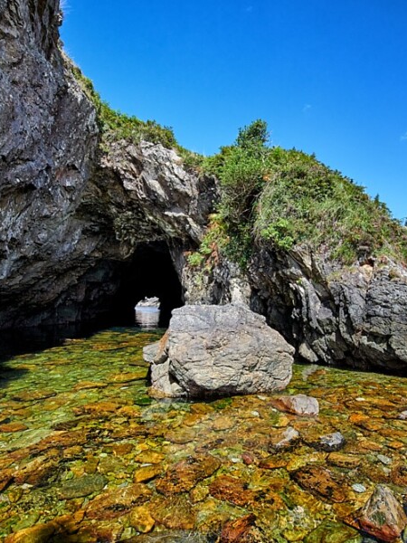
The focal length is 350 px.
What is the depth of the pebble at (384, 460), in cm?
485.2
